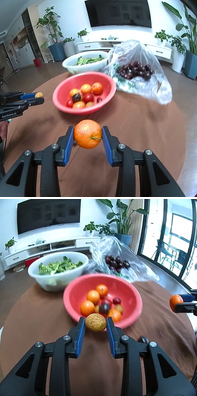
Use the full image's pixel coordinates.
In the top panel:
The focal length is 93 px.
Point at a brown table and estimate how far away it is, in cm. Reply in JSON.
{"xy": [132, 128], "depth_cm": 21.1}
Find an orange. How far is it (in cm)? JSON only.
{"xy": [88, 134], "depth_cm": 10.6}
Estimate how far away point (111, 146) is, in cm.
7.6
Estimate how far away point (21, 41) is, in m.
2.471
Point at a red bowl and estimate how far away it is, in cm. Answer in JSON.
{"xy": [60, 92], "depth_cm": 30.1}
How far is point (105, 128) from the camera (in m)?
0.110
